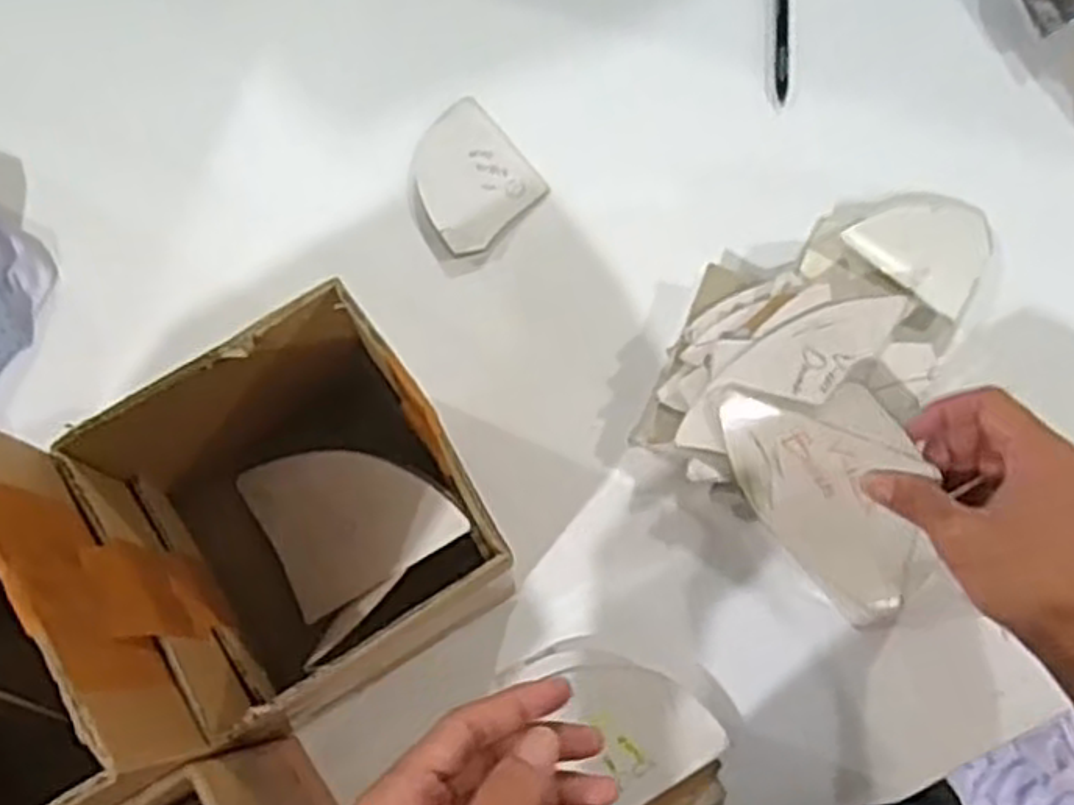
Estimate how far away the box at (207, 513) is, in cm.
50.8
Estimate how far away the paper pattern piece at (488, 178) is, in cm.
62.9
